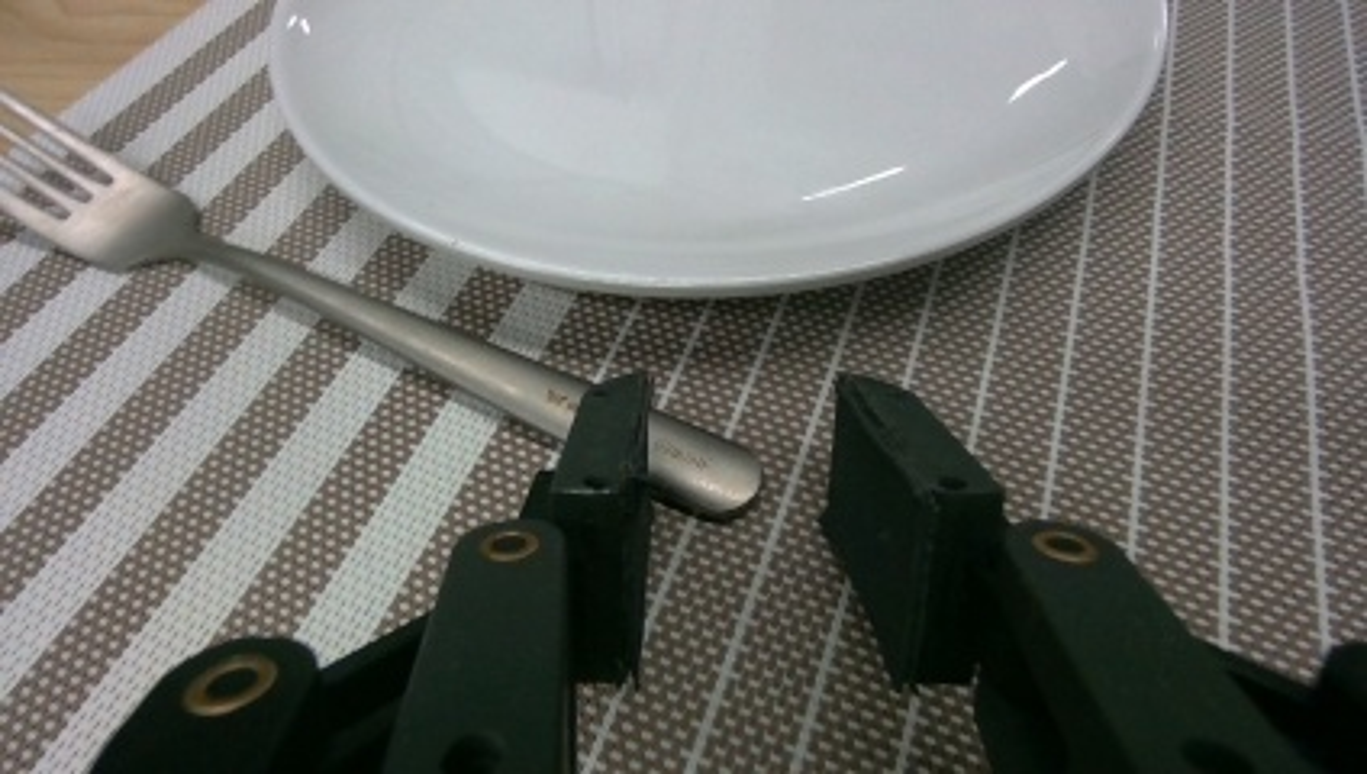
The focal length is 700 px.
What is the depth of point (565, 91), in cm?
16.5
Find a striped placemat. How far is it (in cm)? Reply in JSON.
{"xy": [249, 475], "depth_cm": 11.9}
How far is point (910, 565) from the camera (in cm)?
7.1
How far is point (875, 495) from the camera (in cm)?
7.8
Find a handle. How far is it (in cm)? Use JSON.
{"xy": [704, 475], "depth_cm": 10.4}
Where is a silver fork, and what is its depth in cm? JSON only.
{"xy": [111, 217], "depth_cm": 14.8}
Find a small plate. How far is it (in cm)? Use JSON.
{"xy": [639, 146], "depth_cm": 15.3}
